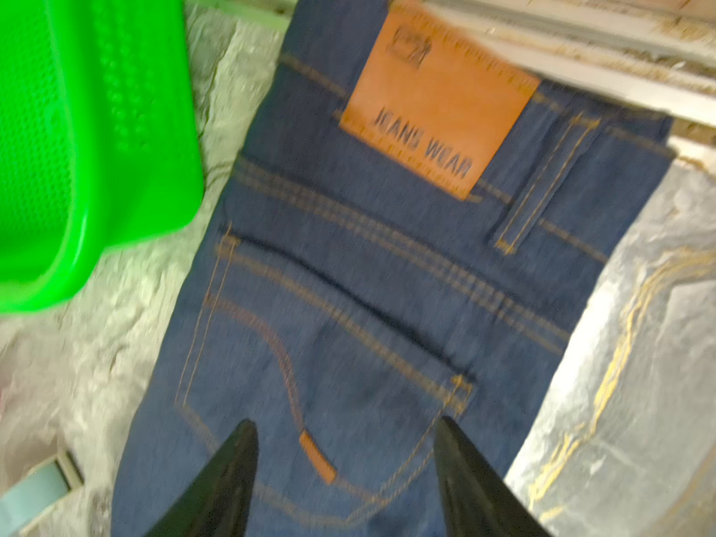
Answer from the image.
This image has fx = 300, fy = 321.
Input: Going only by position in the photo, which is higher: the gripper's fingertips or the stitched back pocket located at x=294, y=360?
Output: The stitched back pocket located at x=294, y=360
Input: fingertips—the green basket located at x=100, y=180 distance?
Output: 0.134 m
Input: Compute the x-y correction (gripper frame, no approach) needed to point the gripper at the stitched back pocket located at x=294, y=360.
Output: 0.035 m to the left, 0.046 m down
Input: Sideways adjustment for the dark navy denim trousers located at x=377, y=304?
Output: 0.015 m to the right
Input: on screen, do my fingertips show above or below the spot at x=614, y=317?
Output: Below
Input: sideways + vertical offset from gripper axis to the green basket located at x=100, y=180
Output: 0.102 m to the left, 0.062 m up
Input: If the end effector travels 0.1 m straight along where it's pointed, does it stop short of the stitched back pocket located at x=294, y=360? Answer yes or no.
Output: No
